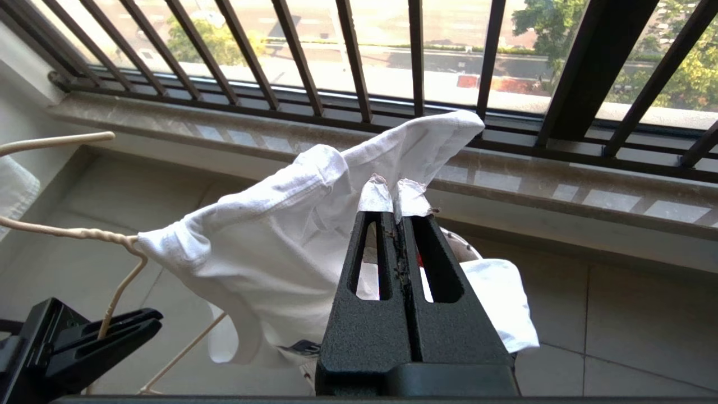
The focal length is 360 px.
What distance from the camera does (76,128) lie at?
1282mm

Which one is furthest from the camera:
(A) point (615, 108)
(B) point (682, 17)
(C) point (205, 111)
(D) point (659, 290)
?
(C) point (205, 111)

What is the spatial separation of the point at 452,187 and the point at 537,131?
20.9 cm

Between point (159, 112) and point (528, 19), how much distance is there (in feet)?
3.436

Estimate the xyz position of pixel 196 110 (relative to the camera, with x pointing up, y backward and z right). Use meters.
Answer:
(0.281, -1.098, -0.499)

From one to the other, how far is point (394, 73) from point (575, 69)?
1.148ft

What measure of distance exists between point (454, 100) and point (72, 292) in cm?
131.2

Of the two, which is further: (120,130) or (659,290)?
(120,130)

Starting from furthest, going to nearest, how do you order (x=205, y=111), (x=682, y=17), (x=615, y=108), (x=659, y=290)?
(x=205, y=111), (x=659, y=290), (x=615, y=108), (x=682, y=17)

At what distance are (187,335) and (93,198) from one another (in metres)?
0.725

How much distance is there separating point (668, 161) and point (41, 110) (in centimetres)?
179.5

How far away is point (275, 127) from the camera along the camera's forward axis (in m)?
0.998

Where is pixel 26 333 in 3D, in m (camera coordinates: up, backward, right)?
(-0.098, -0.272, -0.253)

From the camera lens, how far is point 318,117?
0.910 metres

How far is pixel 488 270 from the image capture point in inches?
24.62

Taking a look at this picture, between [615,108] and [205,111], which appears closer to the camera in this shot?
[615,108]

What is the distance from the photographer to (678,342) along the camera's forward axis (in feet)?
2.664

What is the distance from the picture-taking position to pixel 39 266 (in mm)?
1247

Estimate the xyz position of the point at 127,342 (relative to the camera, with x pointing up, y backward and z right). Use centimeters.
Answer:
(-10.3, -26.5, -17.2)

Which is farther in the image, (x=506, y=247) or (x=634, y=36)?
(x=506, y=247)

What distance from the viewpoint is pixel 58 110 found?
122.8cm

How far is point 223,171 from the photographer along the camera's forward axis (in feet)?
4.004

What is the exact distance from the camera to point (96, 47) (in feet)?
3.401
